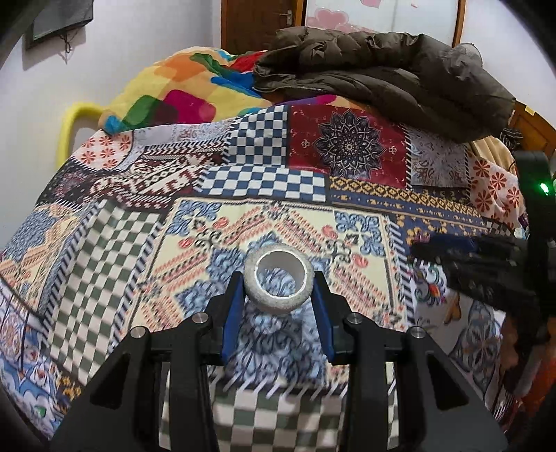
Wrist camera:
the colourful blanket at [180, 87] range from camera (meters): 0.38
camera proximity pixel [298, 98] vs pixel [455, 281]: pixel [455, 281]
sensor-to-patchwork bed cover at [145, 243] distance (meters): 0.19
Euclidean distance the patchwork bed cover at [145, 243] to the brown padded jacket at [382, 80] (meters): 0.41
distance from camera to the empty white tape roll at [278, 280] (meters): 0.17
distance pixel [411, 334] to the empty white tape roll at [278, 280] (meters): 0.12
